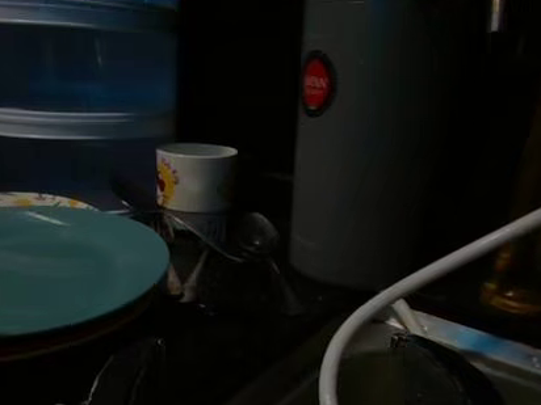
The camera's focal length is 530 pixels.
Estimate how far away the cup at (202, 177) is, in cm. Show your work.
Real size ≈ 7.7 cm
Opposite edges: (158, 177), (234, 177)
Apparent size = 234 − 158 = 76 px
Distance = focal length × real size / apparent size = 530 × 7.7 / 76 = 53.7 cm
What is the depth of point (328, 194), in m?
0.417
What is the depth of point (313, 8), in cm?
38.7
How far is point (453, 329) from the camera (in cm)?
41.9
